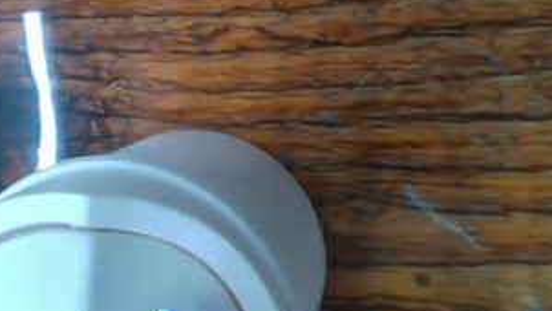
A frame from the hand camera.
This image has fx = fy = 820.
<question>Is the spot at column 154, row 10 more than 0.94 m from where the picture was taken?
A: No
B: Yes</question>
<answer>A: No</answer>
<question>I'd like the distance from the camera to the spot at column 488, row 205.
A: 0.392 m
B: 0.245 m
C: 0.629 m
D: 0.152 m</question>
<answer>A: 0.392 m</answer>
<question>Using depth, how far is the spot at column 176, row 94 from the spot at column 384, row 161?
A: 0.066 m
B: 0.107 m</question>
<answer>B: 0.107 m</answer>
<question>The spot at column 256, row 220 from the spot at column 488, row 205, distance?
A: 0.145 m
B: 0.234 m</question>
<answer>A: 0.145 m</answer>
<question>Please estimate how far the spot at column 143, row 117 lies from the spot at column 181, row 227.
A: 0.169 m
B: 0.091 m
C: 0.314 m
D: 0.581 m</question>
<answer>A: 0.169 m</answer>
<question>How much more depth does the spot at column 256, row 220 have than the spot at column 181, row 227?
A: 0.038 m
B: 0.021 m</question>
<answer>A: 0.038 m</answer>
